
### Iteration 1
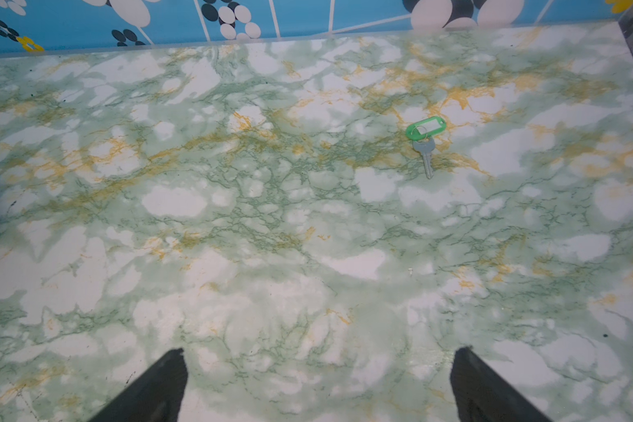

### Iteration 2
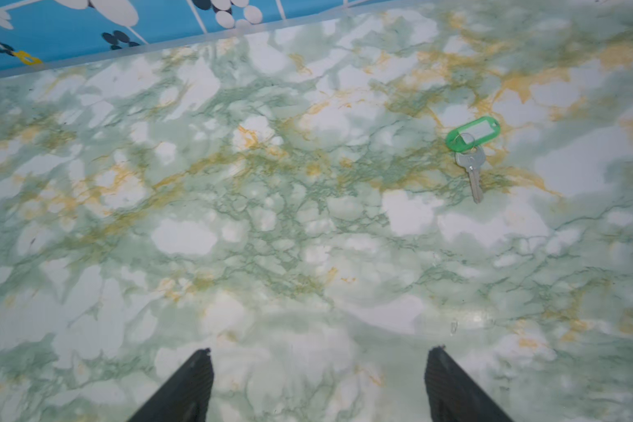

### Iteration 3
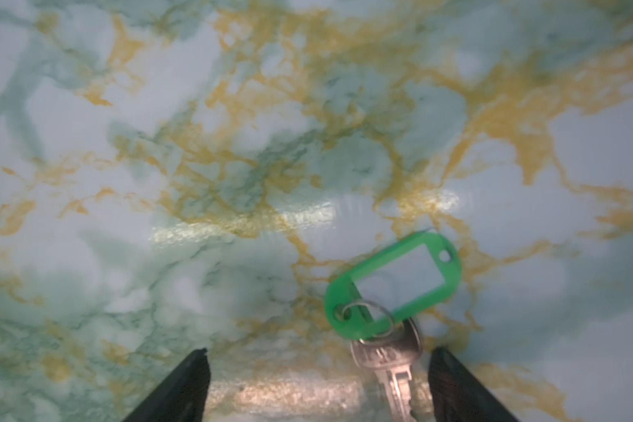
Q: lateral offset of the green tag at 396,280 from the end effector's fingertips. right by 2.8 centimeters
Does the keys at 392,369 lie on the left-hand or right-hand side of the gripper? right
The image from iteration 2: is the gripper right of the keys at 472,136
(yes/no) no
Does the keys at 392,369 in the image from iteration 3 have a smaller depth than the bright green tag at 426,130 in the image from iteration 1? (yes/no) yes
